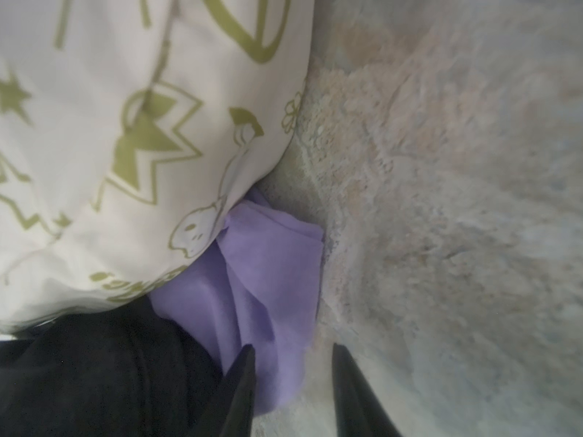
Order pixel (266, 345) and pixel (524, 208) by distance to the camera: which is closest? pixel (524, 208)
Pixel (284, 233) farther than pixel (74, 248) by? about 28 millimetres
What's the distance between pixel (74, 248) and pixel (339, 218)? about 87 millimetres
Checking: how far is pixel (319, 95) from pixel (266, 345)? about 102 millimetres
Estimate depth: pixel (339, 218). about 101 millimetres
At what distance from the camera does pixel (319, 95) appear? about 96 millimetres
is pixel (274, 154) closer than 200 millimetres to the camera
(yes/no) yes
